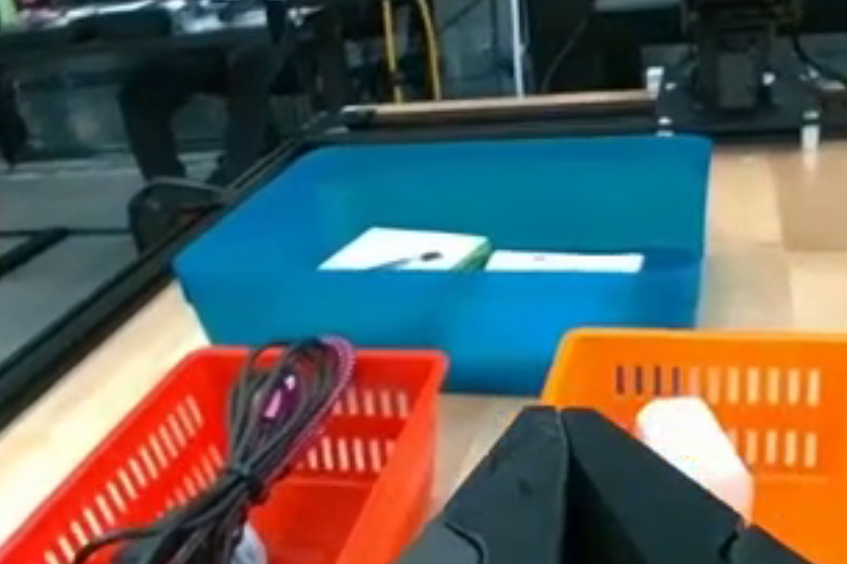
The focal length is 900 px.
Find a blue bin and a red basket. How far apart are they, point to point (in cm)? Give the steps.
Blue bin: at (601, 195), depth ≈ 53.9 cm
Red basket: at (379, 509), depth ≈ 28.2 cm
Gap in the image plane ≈ 17.0 cm
Depth gap = 53.9 − 28.2 = 25.7 cm
Distance = √(gap in the image plane² + depth gap²) = √(17.0² + 25.7²) = 30.8 cm
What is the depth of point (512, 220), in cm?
56.2
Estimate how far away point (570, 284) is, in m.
0.38
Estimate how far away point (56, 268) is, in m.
2.97
